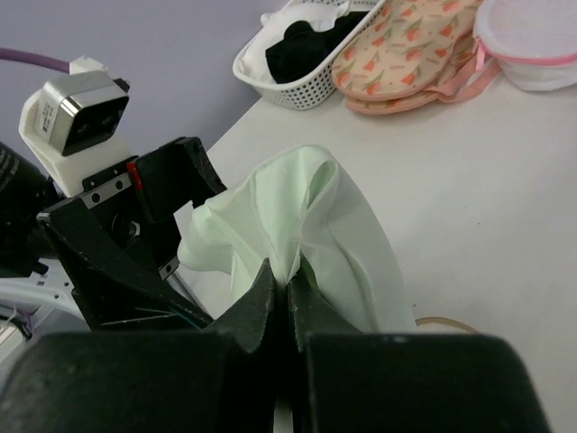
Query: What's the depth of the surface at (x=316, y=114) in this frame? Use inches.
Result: 27.1 inches.
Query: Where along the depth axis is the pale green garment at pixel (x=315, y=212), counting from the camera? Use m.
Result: 0.119 metres.
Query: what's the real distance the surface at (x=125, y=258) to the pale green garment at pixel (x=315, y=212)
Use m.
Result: 0.129 metres.
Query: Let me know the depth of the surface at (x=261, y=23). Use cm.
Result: 77.4 centimetres.
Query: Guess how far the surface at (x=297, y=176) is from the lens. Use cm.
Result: 12.5 centimetres.
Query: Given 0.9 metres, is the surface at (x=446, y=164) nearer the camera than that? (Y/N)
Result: Y.
